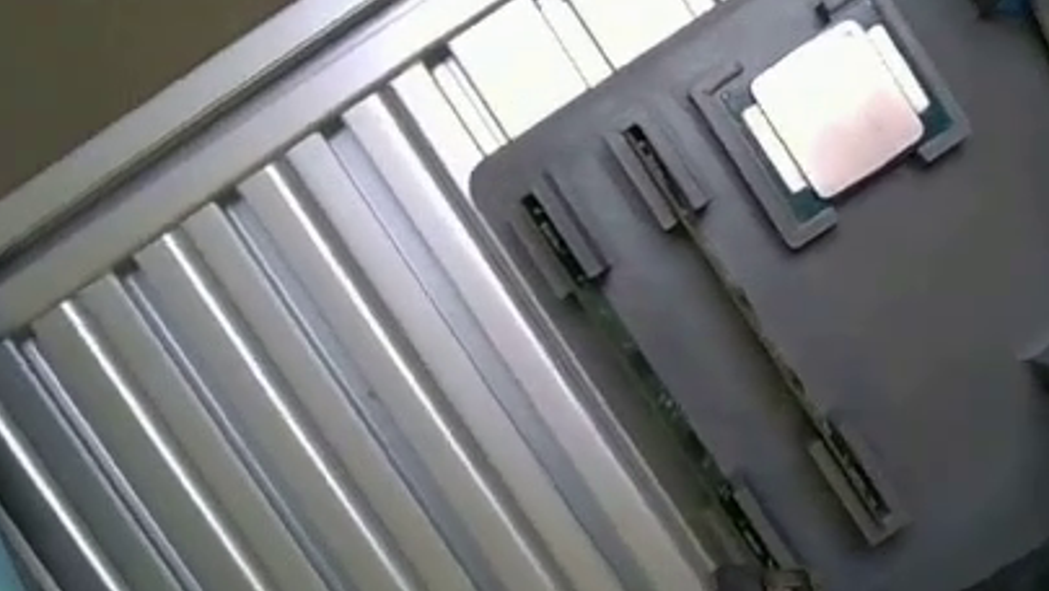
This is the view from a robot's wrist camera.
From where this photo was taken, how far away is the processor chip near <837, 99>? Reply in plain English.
Estimated at 29.9cm.
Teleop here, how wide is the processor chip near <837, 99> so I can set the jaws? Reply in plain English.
5.0cm, roughly.
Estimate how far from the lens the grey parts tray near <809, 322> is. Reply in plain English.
31.6cm or so.
